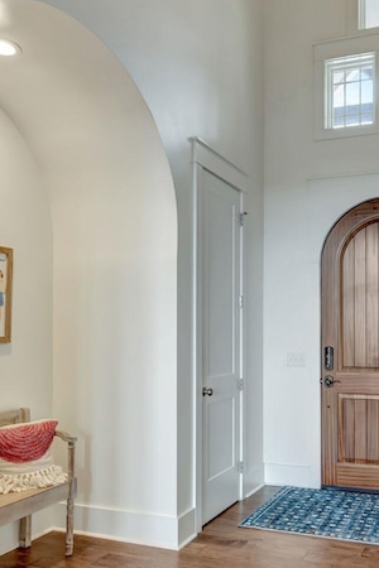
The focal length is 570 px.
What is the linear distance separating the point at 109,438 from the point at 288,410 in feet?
5.95

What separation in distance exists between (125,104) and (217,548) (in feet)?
8.89

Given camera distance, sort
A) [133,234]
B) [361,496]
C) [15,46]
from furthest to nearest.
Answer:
[361,496] > [133,234] > [15,46]

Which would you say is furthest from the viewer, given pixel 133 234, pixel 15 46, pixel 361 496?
pixel 361 496

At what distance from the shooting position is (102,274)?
3.81 metres

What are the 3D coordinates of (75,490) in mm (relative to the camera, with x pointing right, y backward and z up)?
(-689, -3504, -1279)

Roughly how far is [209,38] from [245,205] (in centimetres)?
123

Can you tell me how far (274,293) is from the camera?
506 cm

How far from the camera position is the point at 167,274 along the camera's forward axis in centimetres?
358

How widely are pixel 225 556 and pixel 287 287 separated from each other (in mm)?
2437

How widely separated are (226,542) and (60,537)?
1.12 metres

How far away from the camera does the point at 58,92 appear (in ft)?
11.1

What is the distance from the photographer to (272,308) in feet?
16.6

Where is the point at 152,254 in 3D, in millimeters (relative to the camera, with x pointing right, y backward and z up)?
(-216, -3645, 169)

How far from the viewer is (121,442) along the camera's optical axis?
3.68 m

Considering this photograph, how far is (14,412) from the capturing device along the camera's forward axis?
11.8 ft

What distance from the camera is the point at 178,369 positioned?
3.54 m

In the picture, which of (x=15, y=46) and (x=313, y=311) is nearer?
(x=15, y=46)

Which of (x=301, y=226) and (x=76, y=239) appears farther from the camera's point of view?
(x=301, y=226)

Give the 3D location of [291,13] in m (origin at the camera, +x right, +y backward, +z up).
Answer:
(0.94, -5.28, 2.40)

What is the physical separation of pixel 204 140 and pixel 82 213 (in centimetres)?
97

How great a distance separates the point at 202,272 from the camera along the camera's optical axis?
3906 mm

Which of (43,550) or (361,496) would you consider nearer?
(43,550)
